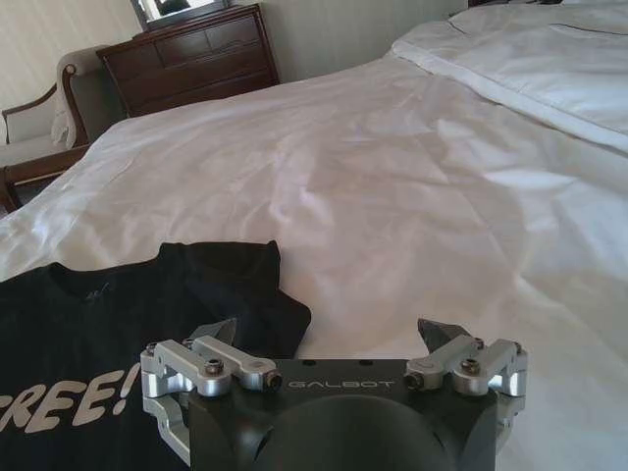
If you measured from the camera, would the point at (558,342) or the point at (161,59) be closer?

the point at (558,342)

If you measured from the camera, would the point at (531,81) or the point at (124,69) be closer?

the point at (531,81)

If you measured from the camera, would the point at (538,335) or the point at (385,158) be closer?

the point at (538,335)

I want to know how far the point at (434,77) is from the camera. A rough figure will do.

approx. 93 centimeters

